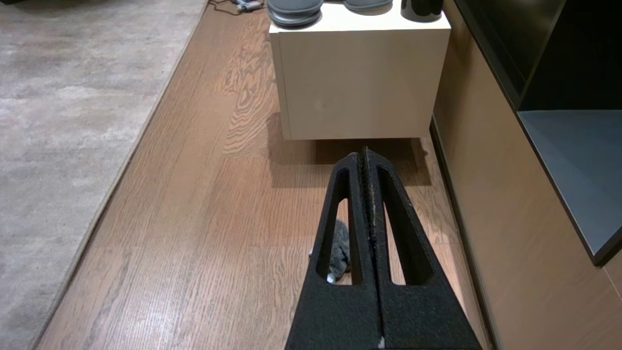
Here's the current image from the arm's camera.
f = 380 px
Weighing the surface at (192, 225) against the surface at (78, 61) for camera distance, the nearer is the surface at (192, 225).
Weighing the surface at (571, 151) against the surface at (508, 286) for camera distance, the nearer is the surface at (571, 151).
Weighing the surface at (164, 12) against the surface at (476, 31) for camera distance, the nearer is the surface at (476, 31).
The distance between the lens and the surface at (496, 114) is 27.3 inches.
